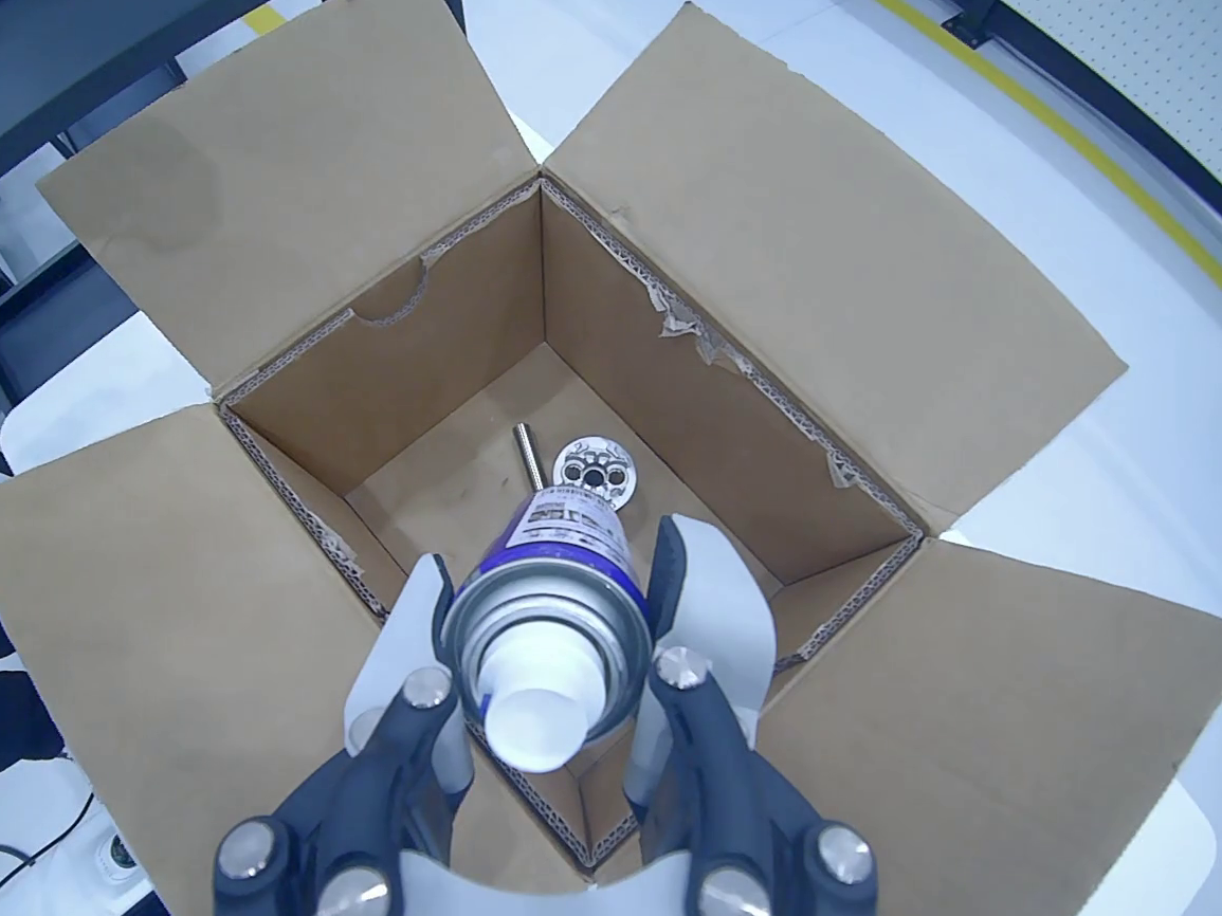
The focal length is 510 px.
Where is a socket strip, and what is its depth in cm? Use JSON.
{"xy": [112, 857], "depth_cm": 58.4}
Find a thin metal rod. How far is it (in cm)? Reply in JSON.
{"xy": [528, 455], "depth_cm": 40.4}
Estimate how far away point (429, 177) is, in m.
0.274
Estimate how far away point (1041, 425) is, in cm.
23.3
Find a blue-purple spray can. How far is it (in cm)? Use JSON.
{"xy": [569, 531], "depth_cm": 11.2}
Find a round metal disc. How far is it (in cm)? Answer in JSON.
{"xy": [596, 469], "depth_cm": 36.0}
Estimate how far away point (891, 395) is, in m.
0.249
